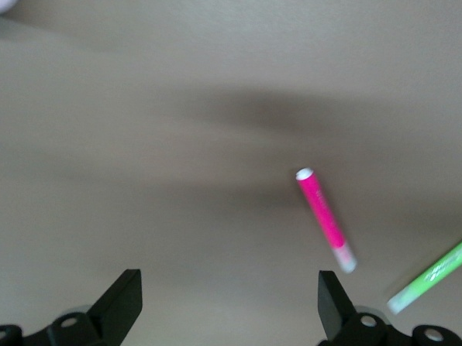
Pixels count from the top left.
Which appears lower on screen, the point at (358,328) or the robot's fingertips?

The point at (358,328).

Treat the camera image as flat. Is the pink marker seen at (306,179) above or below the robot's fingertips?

Above.

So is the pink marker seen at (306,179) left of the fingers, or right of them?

Right.

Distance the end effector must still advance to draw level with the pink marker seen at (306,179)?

14.0 cm.

